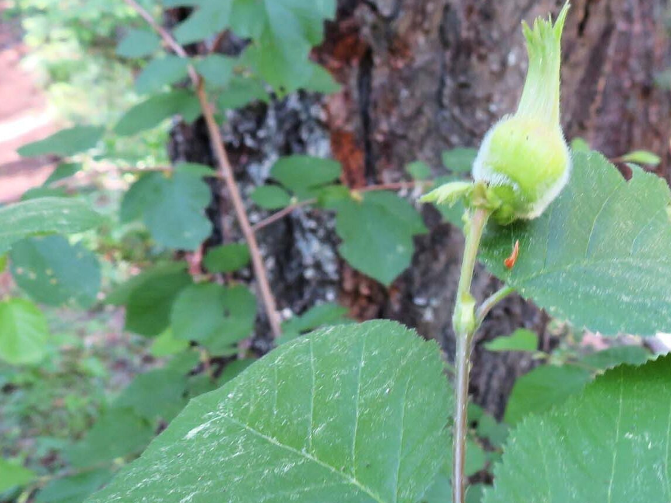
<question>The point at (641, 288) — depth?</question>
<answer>About 6.2 in.</answer>
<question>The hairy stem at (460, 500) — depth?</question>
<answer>About 6.1 in.</answer>
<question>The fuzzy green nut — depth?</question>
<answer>About 6.0 in.</answer>
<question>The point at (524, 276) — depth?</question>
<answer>About 6.3 in.</answer>
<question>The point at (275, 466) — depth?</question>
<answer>About 6.0 in.</answer>
